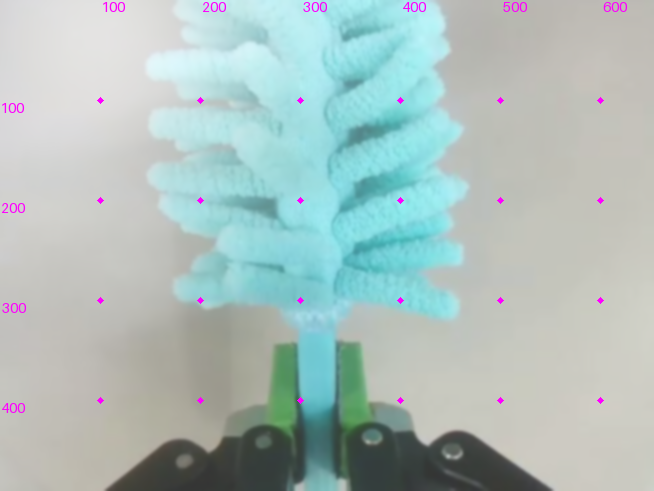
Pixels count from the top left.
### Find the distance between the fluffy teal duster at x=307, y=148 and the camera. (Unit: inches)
~4.4 inches

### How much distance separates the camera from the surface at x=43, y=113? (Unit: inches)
~7.7 inches

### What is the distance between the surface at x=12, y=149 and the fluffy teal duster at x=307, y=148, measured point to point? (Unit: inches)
~6.5 inches

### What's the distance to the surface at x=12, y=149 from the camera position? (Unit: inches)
~7.6 inches

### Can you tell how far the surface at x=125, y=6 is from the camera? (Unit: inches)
~7.8 inches

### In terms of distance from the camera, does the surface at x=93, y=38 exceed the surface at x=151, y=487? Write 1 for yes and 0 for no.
1

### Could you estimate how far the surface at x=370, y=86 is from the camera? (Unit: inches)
~4.3 inches

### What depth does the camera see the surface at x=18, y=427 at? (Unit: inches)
~8.3 inches

